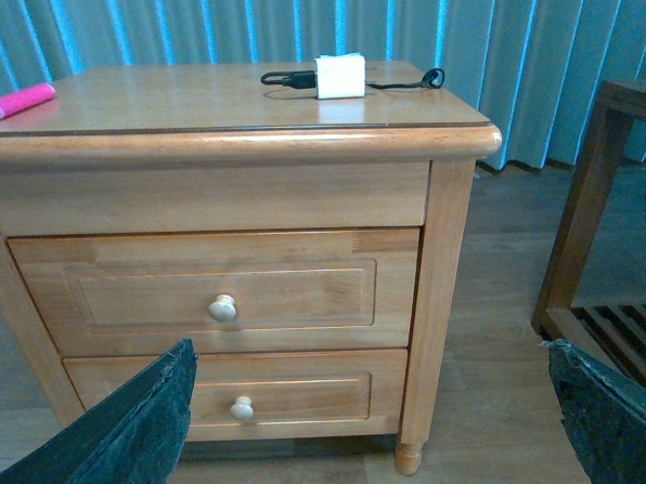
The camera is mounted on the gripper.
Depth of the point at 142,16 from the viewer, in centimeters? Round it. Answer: 134 centimeters
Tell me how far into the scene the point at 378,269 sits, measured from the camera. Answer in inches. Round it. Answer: 16 inches
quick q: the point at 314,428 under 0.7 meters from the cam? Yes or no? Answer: Yes
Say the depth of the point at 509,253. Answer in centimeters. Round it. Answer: 110 centimeters
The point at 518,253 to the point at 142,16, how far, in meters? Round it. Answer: 1.30 meters
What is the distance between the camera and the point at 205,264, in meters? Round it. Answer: 0.40 meters
